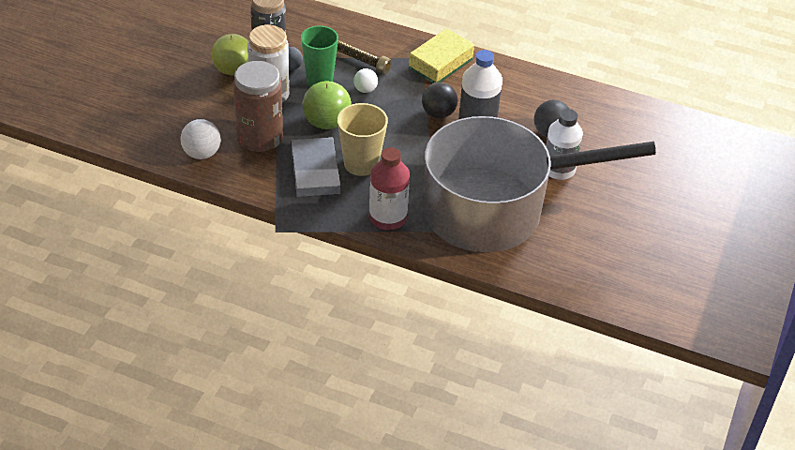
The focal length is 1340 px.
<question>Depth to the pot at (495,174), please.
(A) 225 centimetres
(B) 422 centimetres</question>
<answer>A</answer>
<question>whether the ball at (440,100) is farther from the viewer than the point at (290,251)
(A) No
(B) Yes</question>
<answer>A</answer>
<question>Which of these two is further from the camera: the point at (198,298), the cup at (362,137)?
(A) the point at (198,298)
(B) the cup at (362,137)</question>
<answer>A</answer>
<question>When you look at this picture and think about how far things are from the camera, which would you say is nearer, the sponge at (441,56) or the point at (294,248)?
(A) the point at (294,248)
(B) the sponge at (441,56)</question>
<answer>B</answer>
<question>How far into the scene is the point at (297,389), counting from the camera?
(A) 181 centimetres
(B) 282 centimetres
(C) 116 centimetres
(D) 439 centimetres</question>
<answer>B</answer>
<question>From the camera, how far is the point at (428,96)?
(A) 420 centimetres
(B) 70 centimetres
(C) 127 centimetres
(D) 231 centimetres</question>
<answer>D</answer>
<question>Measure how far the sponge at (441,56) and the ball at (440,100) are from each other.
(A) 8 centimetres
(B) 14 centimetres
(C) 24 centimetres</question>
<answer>B</answer>
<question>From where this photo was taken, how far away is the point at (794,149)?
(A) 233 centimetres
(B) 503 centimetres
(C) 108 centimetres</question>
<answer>A</answer>
